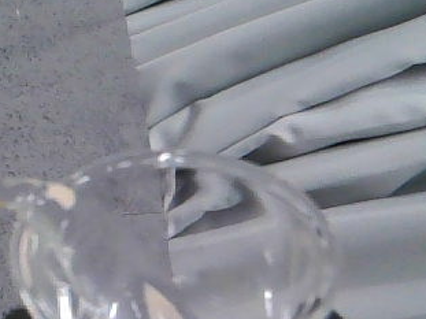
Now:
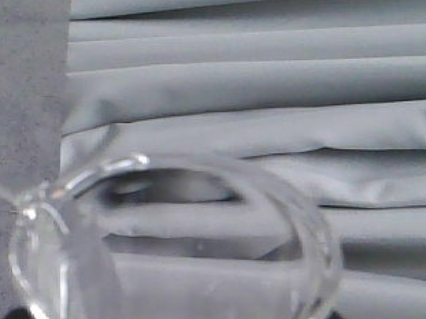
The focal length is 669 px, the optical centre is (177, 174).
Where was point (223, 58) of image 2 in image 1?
[284, 5]
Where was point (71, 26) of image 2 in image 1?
[129, 20]
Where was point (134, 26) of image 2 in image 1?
[188, 2]
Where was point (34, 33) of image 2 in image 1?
[94, 38]
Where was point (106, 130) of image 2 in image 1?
[188, 111]
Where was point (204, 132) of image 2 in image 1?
[284, 85]
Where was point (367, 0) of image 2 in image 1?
out of view
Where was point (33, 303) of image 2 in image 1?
on the gripper
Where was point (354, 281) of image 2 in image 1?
out of view
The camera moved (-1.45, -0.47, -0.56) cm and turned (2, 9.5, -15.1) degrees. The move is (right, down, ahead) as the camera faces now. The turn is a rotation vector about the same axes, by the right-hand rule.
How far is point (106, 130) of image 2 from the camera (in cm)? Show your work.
In image 1: (188, 111)
Lens distortion: small
With the camera's turn undone = (188, 111) rotated by (-2, -9.5, 15.1) degrees = (91, 124)
Shift in x = 91 - 106 = -15 px
Pixels from centre = 91 - 177 = -86 px
Depth = (focal length · move right - pixels from centre · move ahead) / shift = (669 · (-1.45) - (-86) · (-0.56)) / (-15) = (-970.05 - 48.16) / (-15) = -1018.21 / (-15) = 67.9 cm
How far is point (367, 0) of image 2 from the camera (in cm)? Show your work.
In image 1: out of view, so can't triangulate
Estimated depth ≈ 65.4 cm
